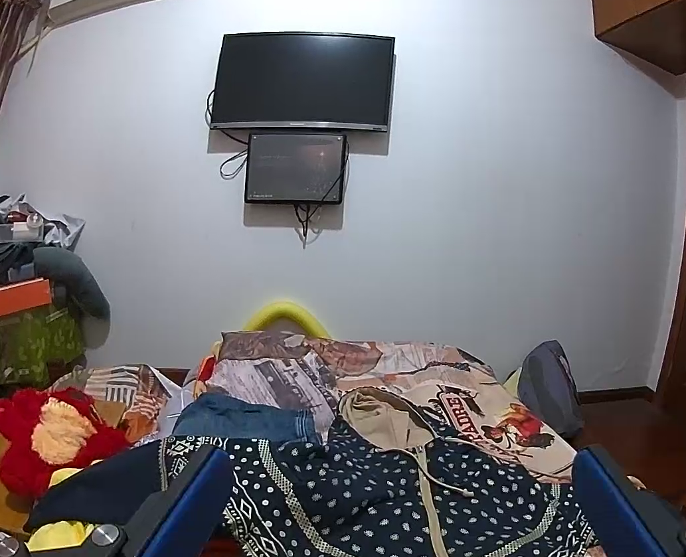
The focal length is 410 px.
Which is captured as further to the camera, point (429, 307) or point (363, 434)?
point (429, 307)

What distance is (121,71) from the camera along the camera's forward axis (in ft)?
5.032

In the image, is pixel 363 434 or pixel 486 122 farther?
pixel 486 122

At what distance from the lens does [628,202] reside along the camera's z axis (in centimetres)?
172.0

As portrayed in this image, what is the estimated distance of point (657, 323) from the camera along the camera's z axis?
1.831 metres

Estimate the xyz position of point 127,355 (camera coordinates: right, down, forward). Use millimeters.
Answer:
(-1039, 327, 1727)

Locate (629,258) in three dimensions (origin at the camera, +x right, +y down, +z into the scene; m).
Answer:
(1.496, -0.154, 1.767)

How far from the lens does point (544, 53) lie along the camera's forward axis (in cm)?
159.4

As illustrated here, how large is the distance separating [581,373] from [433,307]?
0.942 m

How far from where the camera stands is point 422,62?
159.1cm

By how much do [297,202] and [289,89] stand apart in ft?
1.556

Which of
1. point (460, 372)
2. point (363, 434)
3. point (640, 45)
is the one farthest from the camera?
point (640, 45)

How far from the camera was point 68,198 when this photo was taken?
1606 millimetres

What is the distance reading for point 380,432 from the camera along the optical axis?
676 millimetres

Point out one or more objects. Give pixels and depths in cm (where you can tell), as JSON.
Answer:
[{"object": "navy patterned hoodie", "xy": [402, 536], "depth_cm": 42.0}, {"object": "red plush toy", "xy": [50, 437]}, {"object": "bed", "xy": [508, 417], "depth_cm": 79.5}]

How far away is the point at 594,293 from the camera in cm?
178.8

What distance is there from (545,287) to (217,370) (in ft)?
5.129

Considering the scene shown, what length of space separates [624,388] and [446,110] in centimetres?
182.0
